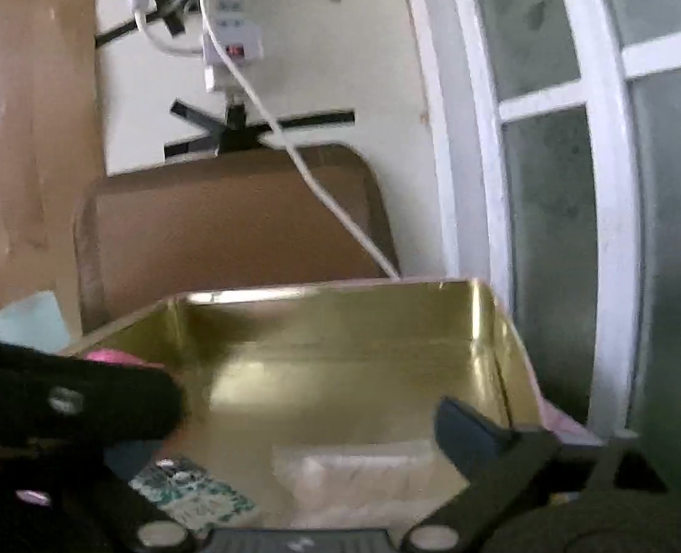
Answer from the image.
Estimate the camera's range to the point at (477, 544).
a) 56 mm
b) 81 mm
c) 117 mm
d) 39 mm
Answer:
a
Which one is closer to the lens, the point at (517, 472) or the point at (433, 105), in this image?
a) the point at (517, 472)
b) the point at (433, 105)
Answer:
a
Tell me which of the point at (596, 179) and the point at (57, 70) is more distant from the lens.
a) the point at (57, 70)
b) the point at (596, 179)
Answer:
a
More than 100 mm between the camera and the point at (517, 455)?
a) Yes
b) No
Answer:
b
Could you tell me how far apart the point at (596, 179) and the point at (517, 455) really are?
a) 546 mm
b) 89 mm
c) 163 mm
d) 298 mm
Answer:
d
